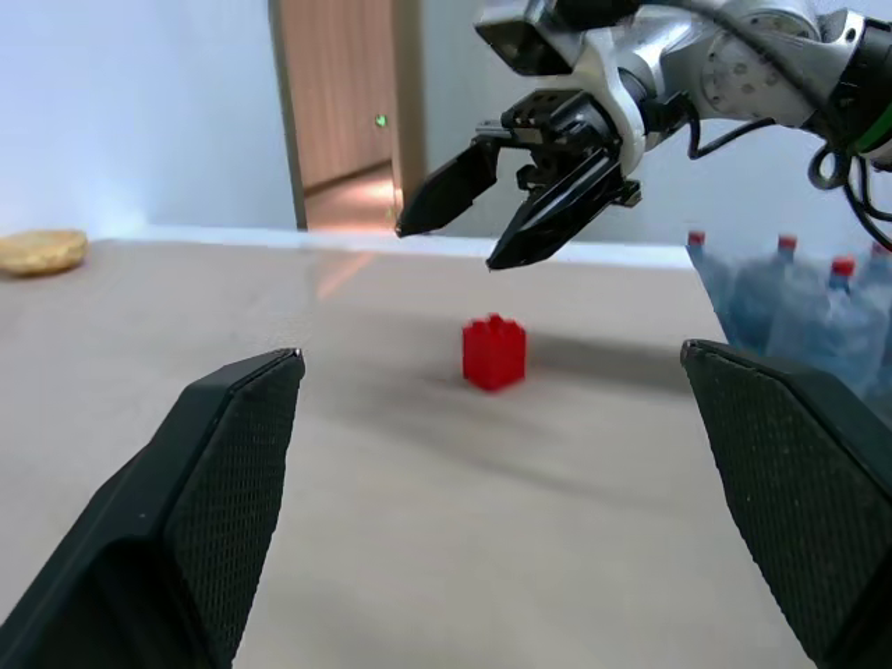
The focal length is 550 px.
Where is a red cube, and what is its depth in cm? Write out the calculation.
Position in the image: (494, 351)
Edge pixels: (494, 315), (494, 392)
Span in the image = 392 − 315 = 77 px
True span ≈ 5.0 cm
Distance = focal length × true span / span in the image = 550 × 5.0 / 77 = 35.7 cm
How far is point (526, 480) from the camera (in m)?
0.278
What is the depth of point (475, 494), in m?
0.270
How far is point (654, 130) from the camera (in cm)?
28.9
